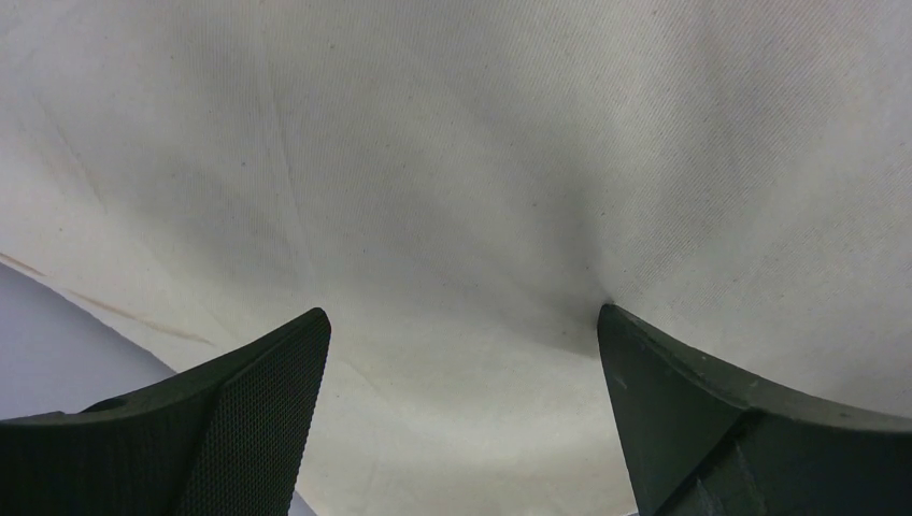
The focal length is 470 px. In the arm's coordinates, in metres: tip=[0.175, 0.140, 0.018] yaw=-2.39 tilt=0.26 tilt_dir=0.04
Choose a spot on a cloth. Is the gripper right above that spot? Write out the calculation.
Cloth: at (454, 169)
Spot straight below the gripper: (464, 294)
Gap right in the image ≈ -0.004 m
Gap up in the image ≈ 0.047 m
Image right, in the arm's axes = (cos(yaw), sin(yaw)) = (cos(-2.39), sin(-2.39)) = (-0.731, -0.683)
Image up, in the arm's axes = (-sin(yaw), cos(yaw)) = (0.683, -0.731)
Move = gap right × image right + gap up × image up = -0.004 × (-0.731, -0.683) + 0.047 × (0.683, -0.731) = (0.035, -0.032) m
Goal = tip + move = (0.175, 0.140) + (0.035, -0.032) = (0.210, 0.108) m
Length of the move = √(0.035² + (-0.032)²) = 0.047 m
Lined up (within 0.02 m)? 0.047 ≥ 0.02, so no
